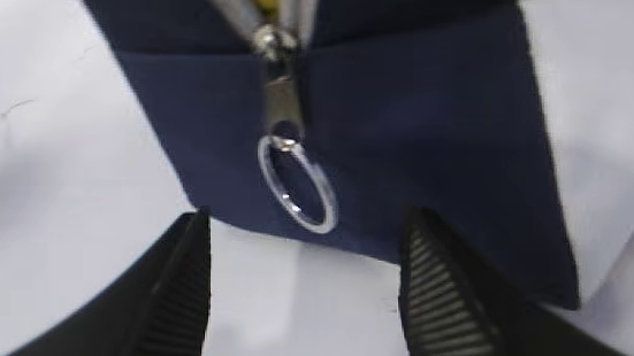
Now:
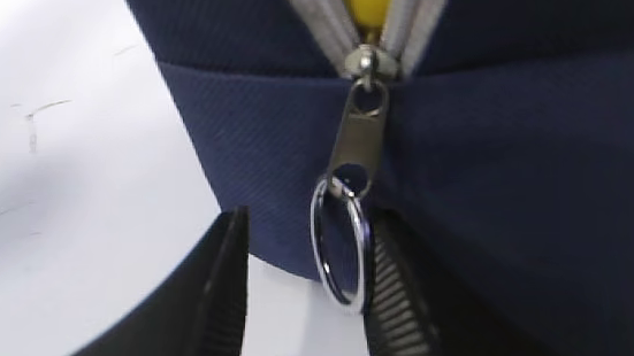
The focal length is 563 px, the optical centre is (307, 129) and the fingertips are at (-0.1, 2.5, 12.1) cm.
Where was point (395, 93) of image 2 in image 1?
[299, 62]
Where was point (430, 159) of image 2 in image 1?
[344, 111]
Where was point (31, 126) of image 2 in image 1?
[5, 124]
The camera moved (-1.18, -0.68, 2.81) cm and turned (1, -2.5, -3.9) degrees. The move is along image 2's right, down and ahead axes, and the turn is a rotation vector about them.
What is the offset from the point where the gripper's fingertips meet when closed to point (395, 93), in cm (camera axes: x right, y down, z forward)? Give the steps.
Match in image 1: (299, 62)
Lens distortion: small
With the camera's turn undone = (299, 62) rotated by (-1, 2.5, 3.9) degrees = (328, 72)
Disparity in x = 328 - 395 = -67 px
Pixels from centre = 328 - 307 = 21 px
Depth = (focal length * move right - pixels from centre * move ahead) / disparity = (563 * (-1.18) - 21 * 2.81) / (-67) = (-664.34 - 59.01) / (-67) = -723.35 / (-67) = 10.8 cm
Right of the camera = (x - centre x) * depth / focal length = (395 - 307) * 10.8 / 563 = 1.7 cm
Down from the camera = (y - centre y) * depth / focal length = (93 - 129) * 10.8 / 563 = -0.7 cm
From the fingertips = (right, down, depth) - fingertips = (1.7, -0.7, 10.8) - (-0.1, 2.5, 12.1) = (1.8, -3.2, -1.3) cm
Would the fingertips close on that exact spot? no
